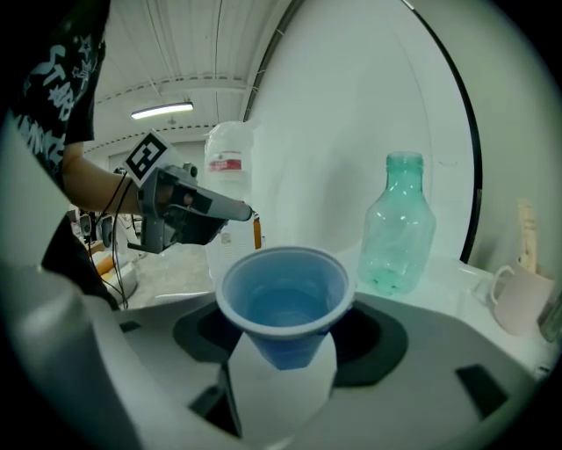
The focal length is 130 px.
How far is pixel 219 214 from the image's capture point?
16.6 centimetres

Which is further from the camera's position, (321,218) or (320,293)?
(321,218)

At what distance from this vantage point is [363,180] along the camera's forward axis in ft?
1.204

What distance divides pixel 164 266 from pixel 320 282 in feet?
8.671

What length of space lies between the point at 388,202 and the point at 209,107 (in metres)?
3.603

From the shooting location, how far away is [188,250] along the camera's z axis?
218.7 cm

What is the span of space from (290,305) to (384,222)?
20.9cm

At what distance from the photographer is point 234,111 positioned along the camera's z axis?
2384mm

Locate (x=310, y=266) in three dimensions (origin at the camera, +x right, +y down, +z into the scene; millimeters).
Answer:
(19, 32, 91)

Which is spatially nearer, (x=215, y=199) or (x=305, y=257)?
(x=305, y=257)

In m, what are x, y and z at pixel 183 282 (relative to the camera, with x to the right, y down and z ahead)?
(-1.266, 0.760, 1.363)

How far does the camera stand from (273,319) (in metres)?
0.099

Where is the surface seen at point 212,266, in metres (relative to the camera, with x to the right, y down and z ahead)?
(-0.398, 0.248, 0.674)

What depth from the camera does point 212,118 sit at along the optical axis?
2539mm

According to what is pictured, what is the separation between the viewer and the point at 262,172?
1.473 meters

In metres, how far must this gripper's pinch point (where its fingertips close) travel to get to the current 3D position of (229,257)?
0.684

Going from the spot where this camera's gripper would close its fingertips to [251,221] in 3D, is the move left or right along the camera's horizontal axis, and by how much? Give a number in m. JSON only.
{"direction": "left", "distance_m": 0.173}

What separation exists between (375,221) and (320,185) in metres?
0.379

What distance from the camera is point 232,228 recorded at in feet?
2.270

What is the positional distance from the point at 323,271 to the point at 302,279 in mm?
21

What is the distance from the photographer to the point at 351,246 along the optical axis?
42.9 cm

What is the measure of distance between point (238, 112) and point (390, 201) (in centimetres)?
362.7

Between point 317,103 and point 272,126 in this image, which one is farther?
point 272,126

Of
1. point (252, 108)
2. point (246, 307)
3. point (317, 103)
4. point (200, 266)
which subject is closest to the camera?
point (246, 307)

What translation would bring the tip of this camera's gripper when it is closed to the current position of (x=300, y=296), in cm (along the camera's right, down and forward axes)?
(2.1, 0.7, -0.8)

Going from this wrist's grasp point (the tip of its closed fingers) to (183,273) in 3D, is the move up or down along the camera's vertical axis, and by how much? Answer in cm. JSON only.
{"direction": "down", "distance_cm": 66.7}

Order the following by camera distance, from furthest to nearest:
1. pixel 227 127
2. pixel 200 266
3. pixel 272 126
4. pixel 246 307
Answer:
pixel 200 266 > pixel 272 126 > pixel 227 127 > pixel 246 307
